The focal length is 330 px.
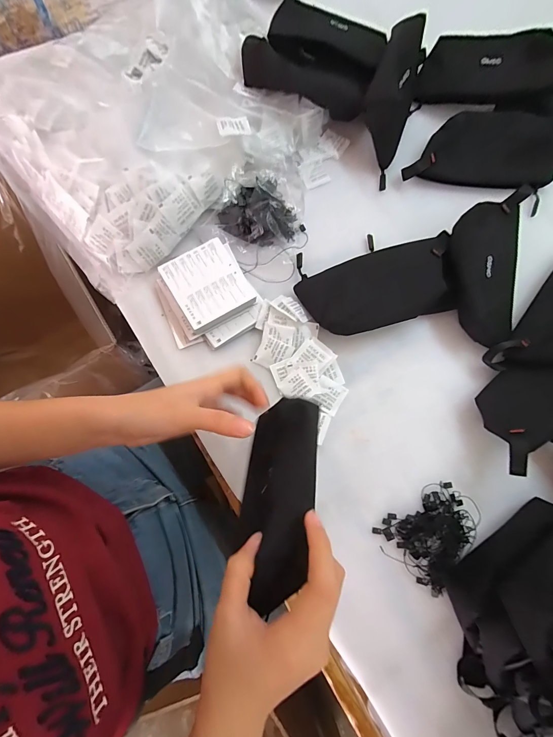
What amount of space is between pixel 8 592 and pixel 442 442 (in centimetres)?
45.1

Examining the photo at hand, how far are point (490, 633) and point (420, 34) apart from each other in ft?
2.500

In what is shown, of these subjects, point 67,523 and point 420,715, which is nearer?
point 67,523

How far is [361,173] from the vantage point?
537mm

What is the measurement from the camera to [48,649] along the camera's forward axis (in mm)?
201

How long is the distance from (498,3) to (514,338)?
0.875m

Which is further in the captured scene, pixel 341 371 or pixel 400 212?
pixel 400 212

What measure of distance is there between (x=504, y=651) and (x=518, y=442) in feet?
0.680

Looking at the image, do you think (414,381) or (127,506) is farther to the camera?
(414,381)

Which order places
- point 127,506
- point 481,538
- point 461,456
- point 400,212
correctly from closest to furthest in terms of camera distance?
point 127,506
point 481,538
point 461,456
point 400,212

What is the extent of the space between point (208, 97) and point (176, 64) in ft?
0.153

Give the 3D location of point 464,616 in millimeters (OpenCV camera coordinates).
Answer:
(198, 264, 336)

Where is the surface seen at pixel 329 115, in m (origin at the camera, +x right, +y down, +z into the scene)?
(0.076, -0.374, 0.540)

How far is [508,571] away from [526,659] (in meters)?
0.074

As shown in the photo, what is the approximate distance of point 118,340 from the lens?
617 millimetres

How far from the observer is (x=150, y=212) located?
433mm

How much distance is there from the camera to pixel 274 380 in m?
0.430

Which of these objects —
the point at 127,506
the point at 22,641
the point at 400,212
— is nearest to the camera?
the point at 22,641

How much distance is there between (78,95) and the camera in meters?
0.443

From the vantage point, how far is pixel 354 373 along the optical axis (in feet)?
1.442

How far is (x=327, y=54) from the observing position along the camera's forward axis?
53.3 cm

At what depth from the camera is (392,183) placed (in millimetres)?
538

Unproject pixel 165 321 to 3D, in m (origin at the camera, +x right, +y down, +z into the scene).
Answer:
(-0.151, -0.060, 0.447)
